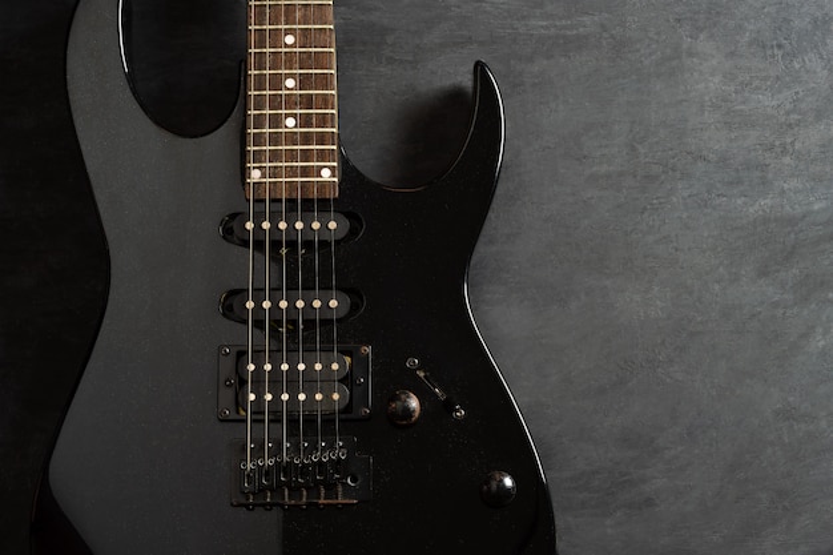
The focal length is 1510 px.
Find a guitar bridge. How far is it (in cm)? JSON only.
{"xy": [300, 474], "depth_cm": 90.7}
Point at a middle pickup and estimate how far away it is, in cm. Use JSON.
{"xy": [288, 305], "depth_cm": 93.0}
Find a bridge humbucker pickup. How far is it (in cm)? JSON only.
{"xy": [298, 377], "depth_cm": 92.1}
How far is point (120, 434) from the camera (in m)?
0.91
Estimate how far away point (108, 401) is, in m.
0.91
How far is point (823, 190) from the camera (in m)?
1.09
